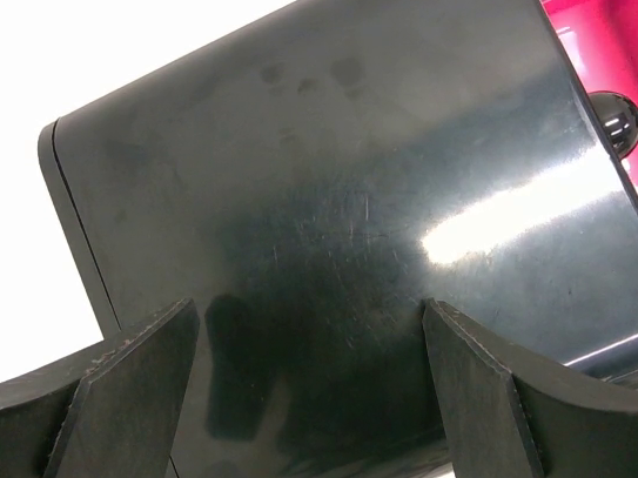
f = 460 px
Seen from the camera, the spot at pixel (469, 356) lies at a depth of 10.4 centimeters.
In this photo, of the spot at pixel (519, 304) and the spot at pixel (69, 285), the more distant one is the spot at pixel (69, 285).
The depth of the spot at pixel (429, 89) is 15.7 centimeters.
The spot at pixel (338, 408) appears at a camera distance of 15.3 centimeters.
The spot at pixel (190, 446) is at a depth of 16.0 centimeters.
Measured point to point, the spot at pixel (190, 446) and the spot at pixel (469, 356) are 10.7 centimeters apart.
The spot at pixel (570, 269) lies at roughly 14.6 centimeters from the camera.
Measured in 3D, the distance from the spot at pixel (429, 89) to the spot at pixel (570, 269) is 7.6 centimeters.
